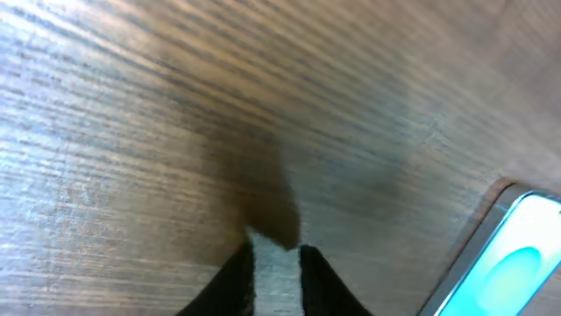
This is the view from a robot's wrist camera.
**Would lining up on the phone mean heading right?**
Yes

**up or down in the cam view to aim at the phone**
Down

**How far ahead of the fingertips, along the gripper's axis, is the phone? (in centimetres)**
3.2 centimetres

